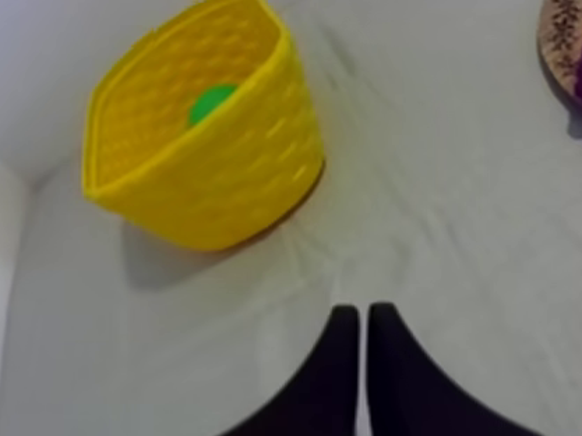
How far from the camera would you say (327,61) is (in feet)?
1.731

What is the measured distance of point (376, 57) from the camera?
1.620 ft

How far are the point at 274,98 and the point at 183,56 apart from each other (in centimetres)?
21.0

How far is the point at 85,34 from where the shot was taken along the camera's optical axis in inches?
24.67

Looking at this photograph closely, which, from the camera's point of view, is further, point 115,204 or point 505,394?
point 115,204

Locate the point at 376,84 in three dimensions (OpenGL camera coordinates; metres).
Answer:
(0.075, 0.121, -0.472)

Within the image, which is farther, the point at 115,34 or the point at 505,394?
the point at 115,34

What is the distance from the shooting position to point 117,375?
426 mm

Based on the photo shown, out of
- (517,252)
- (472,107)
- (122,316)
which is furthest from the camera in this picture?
(122,316)

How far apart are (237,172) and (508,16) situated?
11.13 inches

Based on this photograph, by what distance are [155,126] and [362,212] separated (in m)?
0.251

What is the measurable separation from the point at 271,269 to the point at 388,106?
0.169 m

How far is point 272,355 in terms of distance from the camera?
360 millimetres

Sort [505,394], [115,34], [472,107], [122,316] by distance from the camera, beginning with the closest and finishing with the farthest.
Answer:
[505,394] → [472,107] → [122,316] → [115,34]

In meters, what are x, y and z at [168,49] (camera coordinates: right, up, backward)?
(-0.126, 0.168, -0.516)

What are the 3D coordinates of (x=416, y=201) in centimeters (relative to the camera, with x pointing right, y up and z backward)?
(8.8, 1.2, -37.5)

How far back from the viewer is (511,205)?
0.332 m

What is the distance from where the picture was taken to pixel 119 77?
505 mm

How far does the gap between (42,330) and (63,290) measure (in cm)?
5.0

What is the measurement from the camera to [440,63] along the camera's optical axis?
444 mm

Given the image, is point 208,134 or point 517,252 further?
point 208,134

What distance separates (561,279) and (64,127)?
2.116ft

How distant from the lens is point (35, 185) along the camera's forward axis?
727 mm
